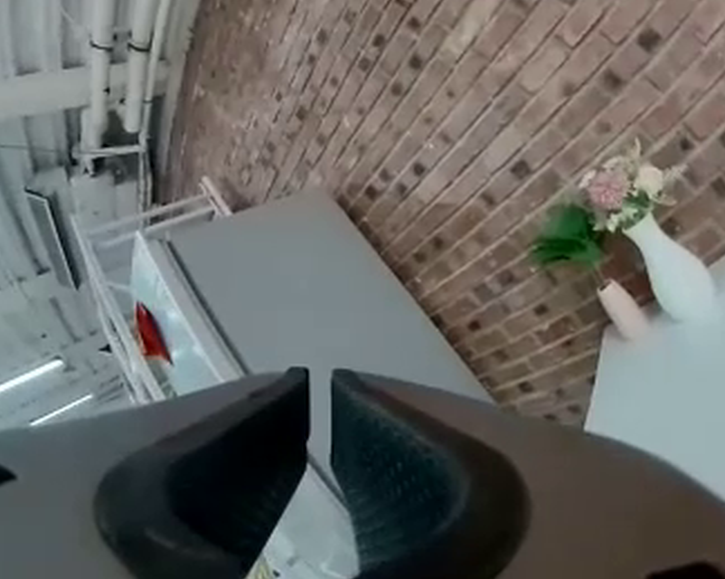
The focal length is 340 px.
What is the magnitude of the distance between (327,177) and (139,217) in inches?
29.31

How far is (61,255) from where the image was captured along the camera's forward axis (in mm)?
1770

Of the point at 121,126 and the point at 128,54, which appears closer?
the point at 128,54

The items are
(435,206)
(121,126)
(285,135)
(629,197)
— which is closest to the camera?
(629,197)

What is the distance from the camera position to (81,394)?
339.8 centimetres

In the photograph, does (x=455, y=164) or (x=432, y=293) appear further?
(x=432, y=293)

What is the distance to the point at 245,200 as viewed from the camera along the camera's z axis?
133.7cm

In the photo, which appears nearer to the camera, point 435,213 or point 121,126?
point 435,213

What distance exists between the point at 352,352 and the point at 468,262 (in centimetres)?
37.0

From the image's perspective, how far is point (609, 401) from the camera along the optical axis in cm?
53.2

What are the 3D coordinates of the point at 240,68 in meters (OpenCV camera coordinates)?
(-0.443, -0.805, 1.008)

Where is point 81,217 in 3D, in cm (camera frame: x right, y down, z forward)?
(-170.7, -35.6, 161.7)

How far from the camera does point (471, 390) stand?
90.5 centimetres

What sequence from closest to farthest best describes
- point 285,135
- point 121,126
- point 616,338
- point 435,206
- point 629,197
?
1. point 629,197
2. point 616,338
3. point 435,206
4. point 285,135
5. point 121,126

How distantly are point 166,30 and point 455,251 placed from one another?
1.43m

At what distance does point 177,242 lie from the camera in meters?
0.62

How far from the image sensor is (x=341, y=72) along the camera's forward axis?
79.7 centimetres

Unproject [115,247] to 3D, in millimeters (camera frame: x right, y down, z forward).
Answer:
(-898, -117, 1038)

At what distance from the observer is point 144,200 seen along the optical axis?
179.3 cm

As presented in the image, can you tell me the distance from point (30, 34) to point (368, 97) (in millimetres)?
1596

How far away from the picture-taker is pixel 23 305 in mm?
2190

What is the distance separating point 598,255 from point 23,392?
16.364 ft

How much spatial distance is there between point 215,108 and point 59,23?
900mm
